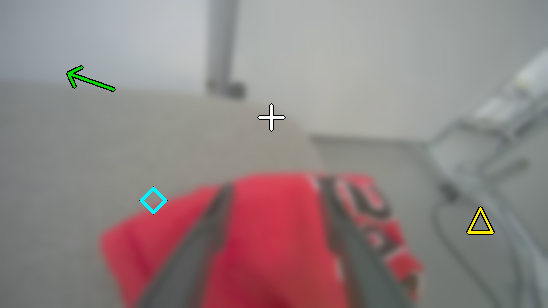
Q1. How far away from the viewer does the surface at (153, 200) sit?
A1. 197 millimeters

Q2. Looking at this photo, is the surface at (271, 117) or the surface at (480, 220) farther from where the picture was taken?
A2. the surface at (480, 220)

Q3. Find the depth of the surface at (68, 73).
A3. 369 millimeters

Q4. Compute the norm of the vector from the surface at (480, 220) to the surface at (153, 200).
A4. 1121 millimeters

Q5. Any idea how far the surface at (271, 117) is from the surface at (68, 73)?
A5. 382 millimeters

